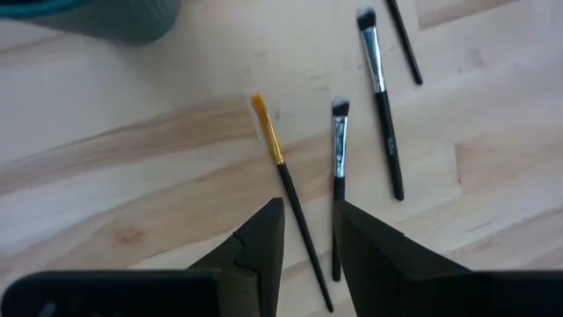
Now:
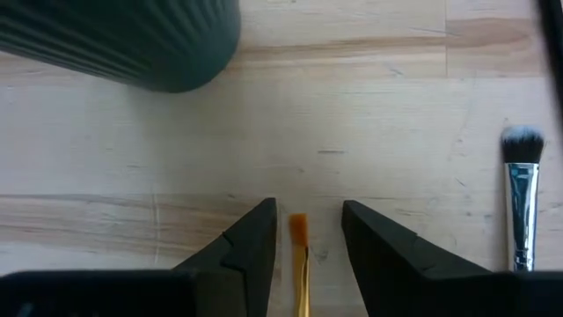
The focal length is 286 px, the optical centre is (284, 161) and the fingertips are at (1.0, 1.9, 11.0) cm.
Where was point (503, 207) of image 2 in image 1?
[365, 58]
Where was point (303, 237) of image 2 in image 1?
[263, 109]
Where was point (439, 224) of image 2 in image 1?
[335, 79]
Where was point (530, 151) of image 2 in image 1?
[371, 20]
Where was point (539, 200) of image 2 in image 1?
[381, 48]
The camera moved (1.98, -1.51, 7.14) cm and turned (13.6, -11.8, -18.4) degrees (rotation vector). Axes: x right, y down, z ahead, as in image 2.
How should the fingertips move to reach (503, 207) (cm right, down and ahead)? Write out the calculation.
In image 1: (365, 58)
Lens distortion: small
Corrected for the turn = (365, 58) rotated by (-13.6, 11.8, 18.4) degrees = (447, 164)
Shift in x = 447 - 503 = -56 px
Pixels from centre = 447 - 284 = 163 px
Depth = (focal length · move right - pixels from centre · move ahead) / shift = (286 · 1.98 - 163 · 7.14) / (-56) = (566.28 - 1163.82) / (-56) = -597.54 / (-56) = 10.7 cm
Right of the camera ≈ 8.4 cm
Down from the camera ≈ 1.7 cm
From the fingertips = (right, down, depth) - fingertips = (8.4, 1.7, 10.7) - (1.0, 1.9, 11.0) = (7.4, -0.2, -0.3) cm
Between the fingers? no
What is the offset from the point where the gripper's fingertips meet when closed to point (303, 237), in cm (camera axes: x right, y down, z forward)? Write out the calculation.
In image 1: (263, 109)
Lens distortion: small
Corrected for the turn = (263, 109) rotated by (-13.6, 11.8, 18.4) degrees = (328, 182)
Shift in y = 182 - 237 = -55 px
Pixels from centre = 182 - 161 = 21 px
Depth = (focal length · move down - pixels from centre · move ahead) / shift = (286 · (-1.51) - 21 · 7.14) / (-55) = (-431.86 - 149.94) / (-55) = -581.8 / (-55) = 10.6 cm
Right of the camera = (x - centre x) · depth / focal length = (303 - 284) · 10.6 / 286 = 0.7 cm
Down from the camera = (y - centre y) · depth / focal length = (237 - 161) · 10.6 / 286 = 2.8 cm
From the fingertips = (right, down, depth) - fingertips = (0.7, 2.8, 10.6) - (1.0, 1.9, 11.0) = (-0.3, 0.9, -0.4) cm
Between the fingers? yes
